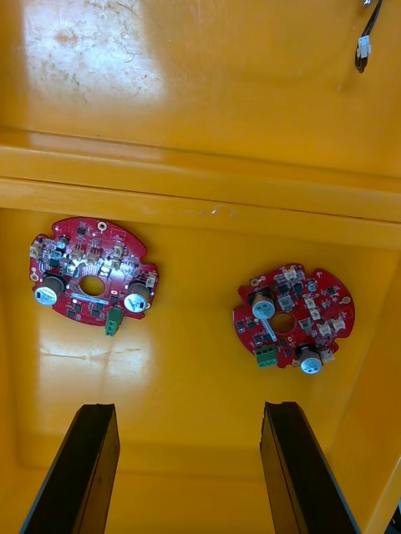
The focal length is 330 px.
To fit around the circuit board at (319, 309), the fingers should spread 3.6 inches.
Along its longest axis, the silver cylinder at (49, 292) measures 0.8 inches.
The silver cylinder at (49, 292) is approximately 0.6 inches in width.
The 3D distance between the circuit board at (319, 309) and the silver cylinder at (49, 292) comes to 7.7 inches.
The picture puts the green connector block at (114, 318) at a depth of 9.7 inches.
